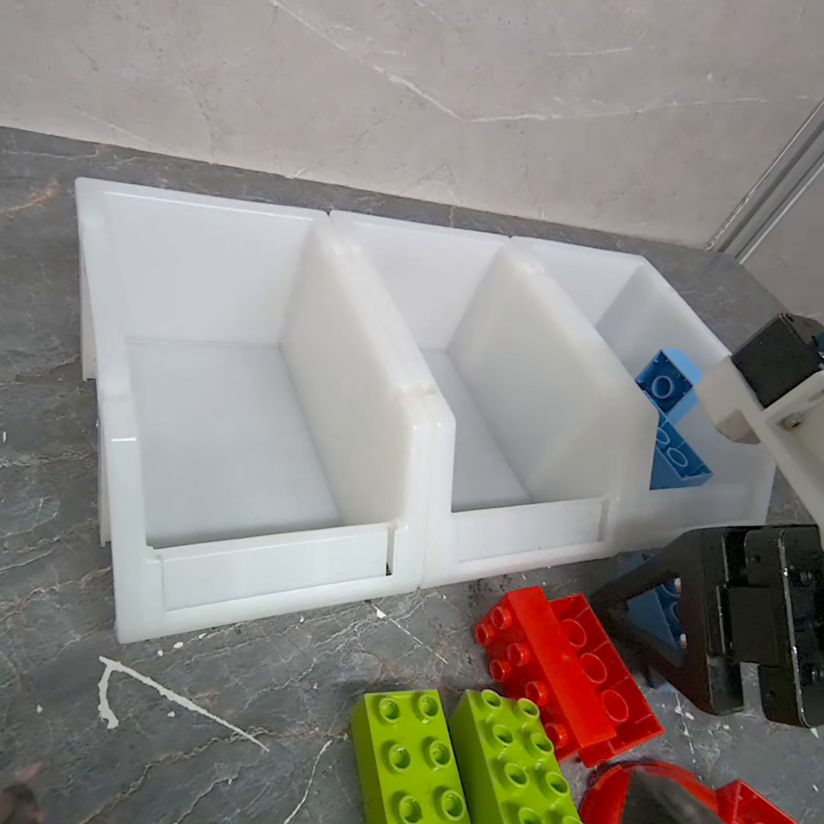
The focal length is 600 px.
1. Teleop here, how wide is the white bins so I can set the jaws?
around 11.9 centimeters
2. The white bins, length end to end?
around 18.3 centimeters
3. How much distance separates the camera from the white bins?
around 22.2 centimeters
